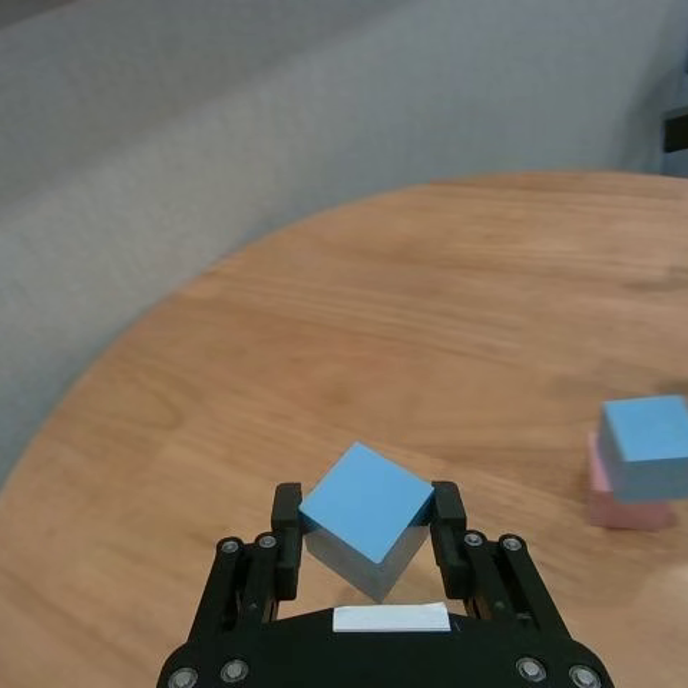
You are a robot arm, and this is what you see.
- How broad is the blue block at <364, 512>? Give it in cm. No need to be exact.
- 4 cm
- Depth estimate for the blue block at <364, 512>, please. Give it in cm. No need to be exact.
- 16 cm
